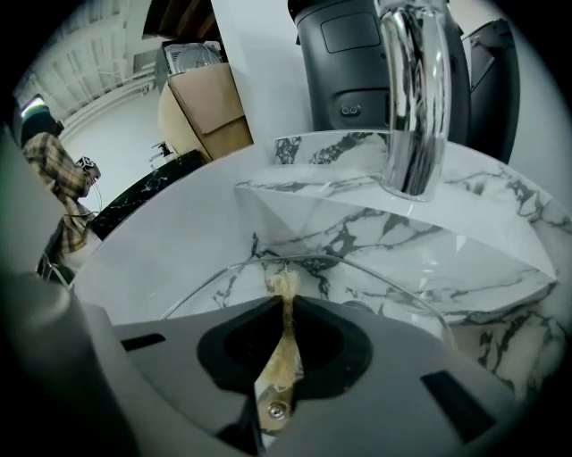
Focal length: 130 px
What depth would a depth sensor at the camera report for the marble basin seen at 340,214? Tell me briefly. Maybe 10.4 cm.
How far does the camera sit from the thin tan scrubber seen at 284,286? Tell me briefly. I'd say 10.9 cm.
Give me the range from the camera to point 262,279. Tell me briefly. Roughly 20.5 cm from the viewpoint.
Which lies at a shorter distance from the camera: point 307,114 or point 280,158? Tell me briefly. It's point 280,158.
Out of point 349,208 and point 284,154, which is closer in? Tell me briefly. Should be point 349,208.
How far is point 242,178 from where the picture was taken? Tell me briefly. Roughly 18.3 cm.
